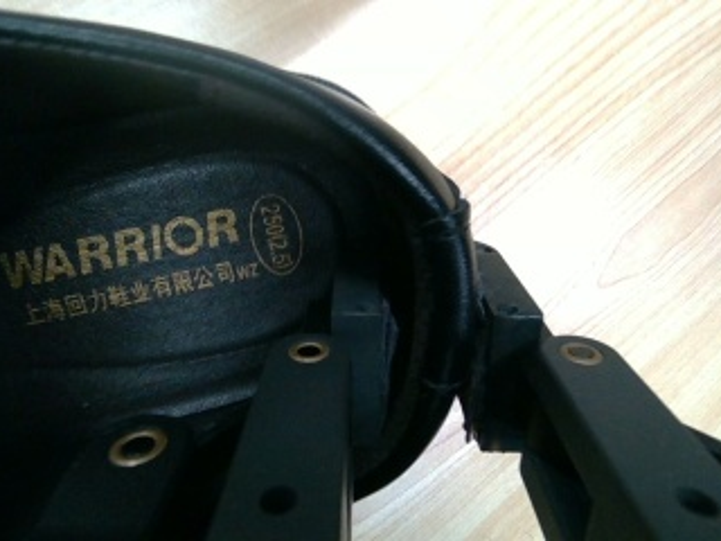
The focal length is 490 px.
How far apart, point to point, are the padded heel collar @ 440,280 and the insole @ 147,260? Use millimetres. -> 80 mm
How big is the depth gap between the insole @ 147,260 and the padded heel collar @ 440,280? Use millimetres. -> 44 mm
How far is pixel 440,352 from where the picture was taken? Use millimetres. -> 85 mm
